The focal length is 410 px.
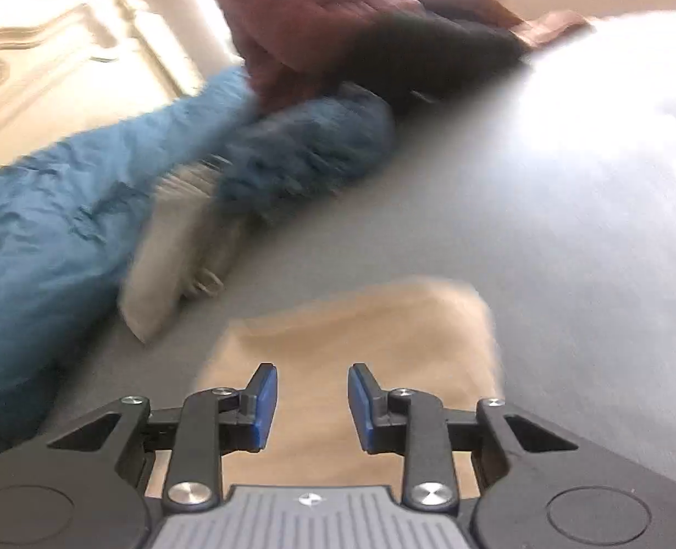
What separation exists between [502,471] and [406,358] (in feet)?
0.632

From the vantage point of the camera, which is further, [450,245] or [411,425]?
[450,245]

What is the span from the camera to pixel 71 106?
1.091 metres

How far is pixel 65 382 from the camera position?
1.916 ft

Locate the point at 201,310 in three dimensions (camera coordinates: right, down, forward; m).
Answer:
(-0.186, 0.048, 0.538)

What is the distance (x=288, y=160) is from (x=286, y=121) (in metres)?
0.068

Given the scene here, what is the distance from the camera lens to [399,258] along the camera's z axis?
16.90 inches

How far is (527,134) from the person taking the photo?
1.592 ft

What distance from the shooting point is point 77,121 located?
3.650 ft

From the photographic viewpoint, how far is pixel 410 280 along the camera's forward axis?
396 millimetres

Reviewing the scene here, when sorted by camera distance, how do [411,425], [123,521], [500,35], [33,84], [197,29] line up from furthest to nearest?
1. [197,29]
2. [33,84]
3. [500,35]
4. [411,425]
5. [123,521]

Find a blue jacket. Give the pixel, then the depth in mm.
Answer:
[0,246], 545 mm

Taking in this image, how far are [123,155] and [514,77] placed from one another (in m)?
0.825

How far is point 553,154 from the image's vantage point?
0.428m

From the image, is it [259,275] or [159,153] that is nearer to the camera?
[259,275]

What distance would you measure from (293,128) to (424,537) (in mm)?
543

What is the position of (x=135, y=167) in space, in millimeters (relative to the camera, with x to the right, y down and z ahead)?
(-426, -232, 774)

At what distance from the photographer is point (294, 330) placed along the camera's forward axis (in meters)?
0.309
